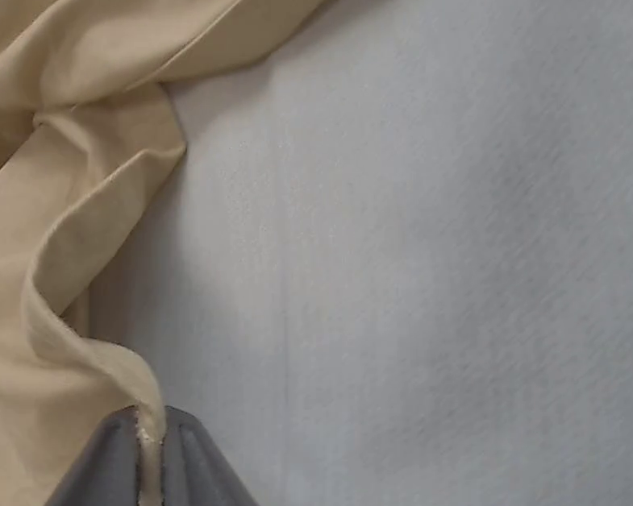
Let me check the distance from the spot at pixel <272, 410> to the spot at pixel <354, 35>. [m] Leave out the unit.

0.097

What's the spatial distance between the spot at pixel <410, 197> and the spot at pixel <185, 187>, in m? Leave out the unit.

0.068

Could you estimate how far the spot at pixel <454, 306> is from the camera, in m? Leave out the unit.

0.089

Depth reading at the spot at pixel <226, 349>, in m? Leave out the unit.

0.111

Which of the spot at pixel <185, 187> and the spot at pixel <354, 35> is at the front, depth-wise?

spot at pixel <354, 35>

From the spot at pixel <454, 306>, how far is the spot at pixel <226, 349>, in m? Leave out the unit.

0.058

